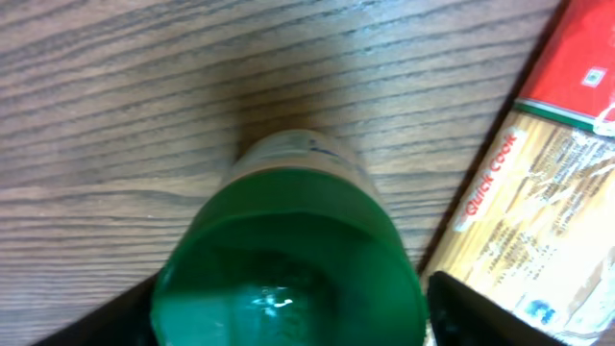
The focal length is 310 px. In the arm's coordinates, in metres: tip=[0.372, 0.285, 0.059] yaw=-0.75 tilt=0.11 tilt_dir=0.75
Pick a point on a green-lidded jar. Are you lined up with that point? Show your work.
Green-lidded jar: at (286, 274)
Going straight down, the gripper lands at: (304, 201)
Offset right in the image: about -0.003 m
Offset up in the image: about 0.021 m (measured parallel to the ground, though from here the point appears below the landing spot)
Image right, in the arm's axes = (cos(yaw), sin(yaw)) = (cos(-0.75), sin(-0.75)) = (0.732, -0.682)
Image up, in the arm's axes = (-sin(yaw), cos(yaw)) = (0.682, 0.732)
Move = offset right * image right + offset up * image up = -0.003 * (0.732, -0.682) + 0.021 * (0.682, 0.732) = (0.012, 0.017) m
Target = tip + move = (0.372, 0.285) + (0.012, 0.017) = (0.384, 0.302) m
Length of the move = sqrt(0.012^2 + 0.017^2) = 0.021 m
Lined up (within 0.02 m)? 0.021 >= 0.02, so no
